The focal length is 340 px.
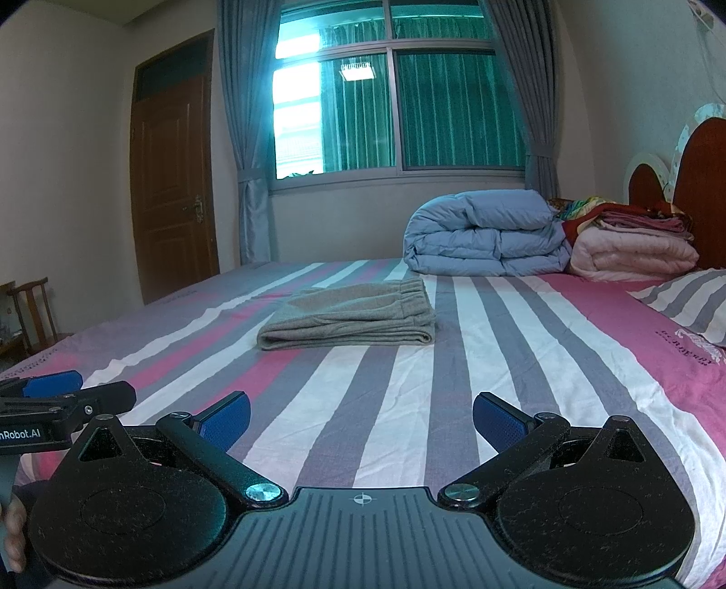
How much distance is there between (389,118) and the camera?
5.819 ft

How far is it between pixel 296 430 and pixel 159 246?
2.284 meters

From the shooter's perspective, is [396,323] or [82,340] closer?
[396,323]

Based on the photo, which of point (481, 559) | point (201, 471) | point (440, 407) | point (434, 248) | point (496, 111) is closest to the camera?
point (481, 559)

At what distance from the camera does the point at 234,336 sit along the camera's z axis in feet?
2.004

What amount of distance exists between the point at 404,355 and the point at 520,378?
0.546ft

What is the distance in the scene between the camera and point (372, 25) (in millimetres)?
1600

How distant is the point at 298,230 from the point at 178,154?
104.4 cm

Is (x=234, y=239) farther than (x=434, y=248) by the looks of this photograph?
Yes

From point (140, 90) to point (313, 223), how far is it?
73.20 inches

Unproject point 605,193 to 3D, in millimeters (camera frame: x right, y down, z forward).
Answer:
(1374, -683, 1482)

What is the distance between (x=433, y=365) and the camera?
1.425ft

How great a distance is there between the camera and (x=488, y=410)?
0.114 metres

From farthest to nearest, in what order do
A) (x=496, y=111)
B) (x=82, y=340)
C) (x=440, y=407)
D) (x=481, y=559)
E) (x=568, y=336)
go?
(x=496, y=111) → (x=82, y=340) → (x=568, y=336) → (x=440, y=407) → (x=481, y=559)

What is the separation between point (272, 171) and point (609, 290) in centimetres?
187.1

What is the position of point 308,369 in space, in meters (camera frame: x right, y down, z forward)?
(-0.076, 0.076, 0.449)

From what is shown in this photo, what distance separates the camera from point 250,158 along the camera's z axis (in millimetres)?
1717

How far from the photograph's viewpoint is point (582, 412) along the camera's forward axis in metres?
0.286

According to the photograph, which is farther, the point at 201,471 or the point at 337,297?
the point at 337,297

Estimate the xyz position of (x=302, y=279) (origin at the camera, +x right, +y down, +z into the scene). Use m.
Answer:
(-0.209, -0.114, 1.127)

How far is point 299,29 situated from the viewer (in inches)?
64.56

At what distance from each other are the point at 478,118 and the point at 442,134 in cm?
25.7

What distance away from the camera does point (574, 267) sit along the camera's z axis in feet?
2.978
